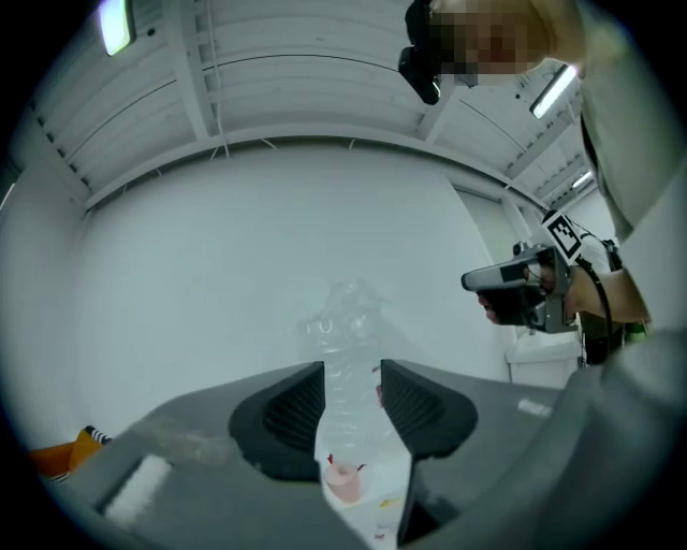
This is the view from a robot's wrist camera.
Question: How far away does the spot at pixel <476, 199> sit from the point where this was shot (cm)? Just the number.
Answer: 153.9

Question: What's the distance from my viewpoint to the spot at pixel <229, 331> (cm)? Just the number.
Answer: 61.1

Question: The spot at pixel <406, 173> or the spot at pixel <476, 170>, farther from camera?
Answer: spot at pixel <476, 170>

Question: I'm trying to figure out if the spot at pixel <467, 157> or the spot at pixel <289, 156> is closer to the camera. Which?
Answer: spot at pixel <289, 156>

